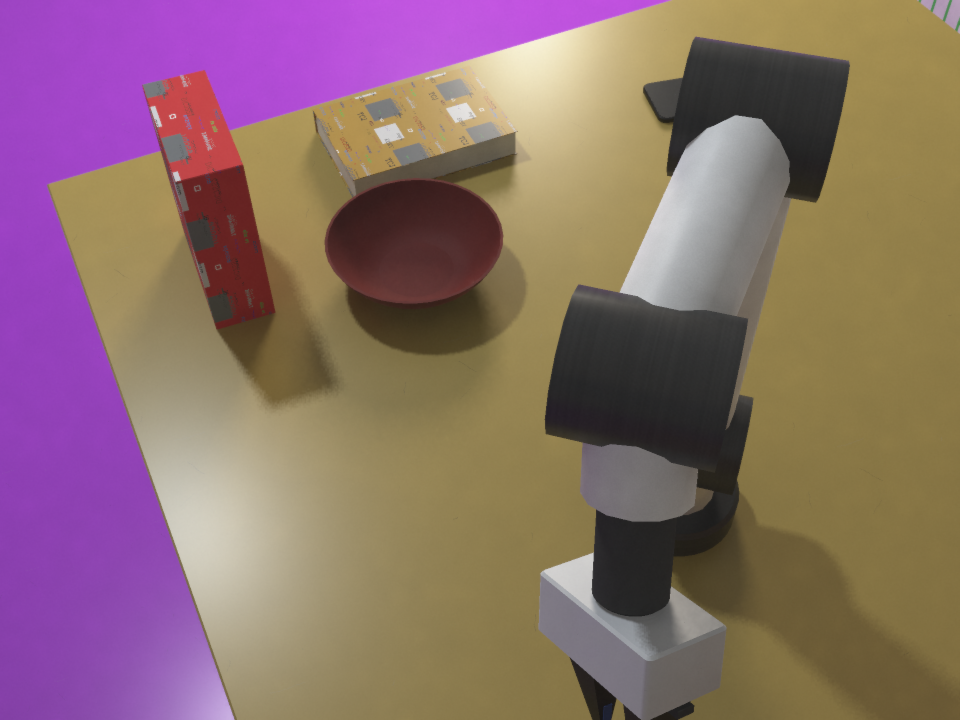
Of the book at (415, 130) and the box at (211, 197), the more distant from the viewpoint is the book.
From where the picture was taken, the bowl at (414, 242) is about 126.7 centimeters away.
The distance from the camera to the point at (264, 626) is 97.9 centimeters.
